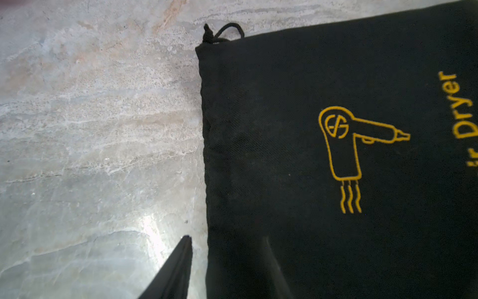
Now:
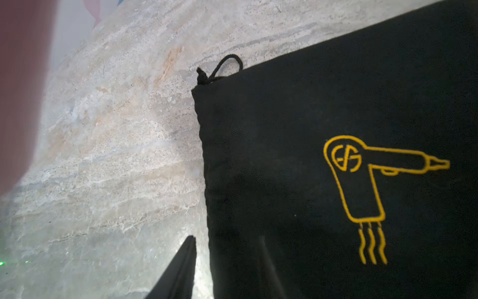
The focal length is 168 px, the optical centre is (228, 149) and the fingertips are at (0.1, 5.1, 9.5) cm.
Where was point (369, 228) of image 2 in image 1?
[348, 185]
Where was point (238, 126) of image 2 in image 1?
[243, 89]
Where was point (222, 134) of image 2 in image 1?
[227, 95]
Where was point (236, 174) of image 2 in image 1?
[239, 133]
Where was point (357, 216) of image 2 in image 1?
[340, 175]
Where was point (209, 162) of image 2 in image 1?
[213, 120]
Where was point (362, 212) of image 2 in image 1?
[344, 172]
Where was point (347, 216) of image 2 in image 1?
[333, 175]
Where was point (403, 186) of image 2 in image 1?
[376, 153]
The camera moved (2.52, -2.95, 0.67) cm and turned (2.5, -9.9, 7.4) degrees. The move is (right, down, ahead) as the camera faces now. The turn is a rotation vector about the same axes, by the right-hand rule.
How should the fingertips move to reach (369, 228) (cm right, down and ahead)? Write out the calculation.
Same point in image 1: (348, 185)
Lens distortion: small
Without the rotation = (348, 185) rotated by (-2.5, 9.9, -7.4) degrees = (405, 179)
Parallax in y = 179 - 228 = -49 px
Pixels from centre = 179 - 149 = 30 px
Depth = (focal length * move down - pixels from centre * move ahead) / parallax = (168 * (-2.95) - 30 * 0.67) / (-49) = (-495.6 - 20.1) / (-49) = -515.7 / (-49) = 10.5 cm
Right of the camera ≈ 8.9 cm
Down from the camera ≈ 4.6 cm
Offset = (right, down, depth) - fingertips = (8.9, 4.6, 10.5) - (0.1, 5.1, 9.5) = (8.8, -0.5, 1.0) cm
Between the fingers? no
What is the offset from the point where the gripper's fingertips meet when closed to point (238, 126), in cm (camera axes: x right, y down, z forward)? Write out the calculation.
Same point in image 1: (243, 89)
Lens distortion: small
Without the rotation = (243, 89) rotated by (-2.5, 9.9, -7.4) degrees = (265, 92)
Parallax in y = 92 - 126 = -34 px
Pixels from centre = 92 - 149 = -57 px
Depth = (focal length * move down - pixels from centre * move ahead) / parallax = (168 * (-2.95) - (-57) * 0.67) / (-34) = (-495.6 - (-38.19)) / (-34) = -457.41 / (-34) = 13.5 cm
Right of the camera = (x - centre x) * depth / focal length = (238 - 228) * 13.5 / 168 = 0.8 cm
Down from the camera = (y - centre y) * depth / focal length = (126 - 149) * 13.5 / 168 = -1.8 cm
Offset = (right, down, depth) - fingertips = (0.8, -1.8, 13.5) - (0.1, 5.1, 9.5) = (0.7, -6.9, 4.0) cm
Between the fingers? no
